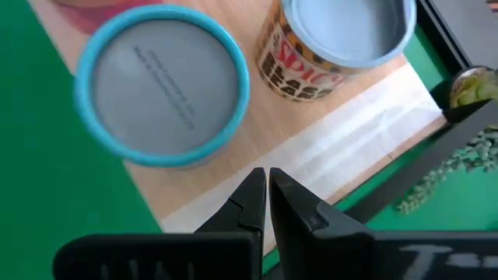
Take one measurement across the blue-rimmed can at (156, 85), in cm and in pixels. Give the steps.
Physical size ≈ 6.5 cm
Edges: (76, 76), (248, 96)
Size in the image = √((248 - 76)² + (96 - 76)²) = 173 px
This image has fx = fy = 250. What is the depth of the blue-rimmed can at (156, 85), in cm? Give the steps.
Distance from the camera = focal length × physical size / size in the image = 250 × 6.5 / 173 = 9.4 cm
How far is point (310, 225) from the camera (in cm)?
6.1
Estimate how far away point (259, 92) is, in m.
0.16
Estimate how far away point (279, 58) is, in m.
0.13
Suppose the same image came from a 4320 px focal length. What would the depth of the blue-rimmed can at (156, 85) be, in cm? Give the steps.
Distance from the camera = focal length × physical size / size in the image = 4320 × 6.5 / 173 = 162.3 cm
